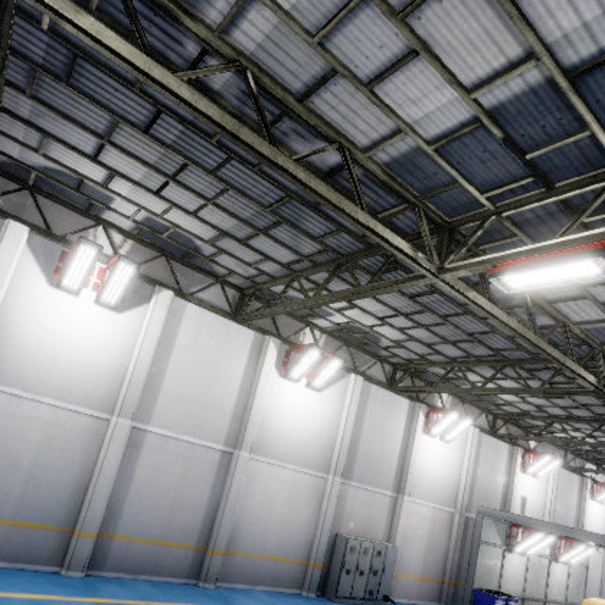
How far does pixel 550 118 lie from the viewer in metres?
6.72

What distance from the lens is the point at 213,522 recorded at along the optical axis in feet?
43.4

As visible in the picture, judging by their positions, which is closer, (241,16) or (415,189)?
(241,16)

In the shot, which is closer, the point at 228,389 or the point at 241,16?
the point at 241,16

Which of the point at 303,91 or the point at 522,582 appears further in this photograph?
the point at 522,582

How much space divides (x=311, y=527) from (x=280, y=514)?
1515 mm

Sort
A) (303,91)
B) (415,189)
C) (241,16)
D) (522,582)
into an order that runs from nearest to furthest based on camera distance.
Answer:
(241,16), (303,91), (415,189), (522,582)

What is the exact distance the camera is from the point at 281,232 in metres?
11.2

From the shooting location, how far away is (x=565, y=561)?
21.2m

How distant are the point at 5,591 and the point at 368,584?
12030 millimetres

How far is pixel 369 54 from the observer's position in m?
6.39

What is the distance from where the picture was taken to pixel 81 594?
9.53 meters

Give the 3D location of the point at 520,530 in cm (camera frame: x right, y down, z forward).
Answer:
(954, 1010, 1982)

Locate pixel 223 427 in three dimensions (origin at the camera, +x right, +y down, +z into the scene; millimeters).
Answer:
(-2483, 3960, 13942)

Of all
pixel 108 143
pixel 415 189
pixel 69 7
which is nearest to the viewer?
pixel 69 7

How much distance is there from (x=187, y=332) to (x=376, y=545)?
10.5 meters

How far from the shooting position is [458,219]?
9.10m

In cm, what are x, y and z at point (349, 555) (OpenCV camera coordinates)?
(165, 898, 1542)

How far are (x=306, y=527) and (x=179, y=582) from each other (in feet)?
15.7

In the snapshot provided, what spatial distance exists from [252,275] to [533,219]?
7676 millimetres

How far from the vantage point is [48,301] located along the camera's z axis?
1146 centimetres

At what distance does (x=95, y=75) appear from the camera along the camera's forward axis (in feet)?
25.5

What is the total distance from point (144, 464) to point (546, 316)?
37.1 feet
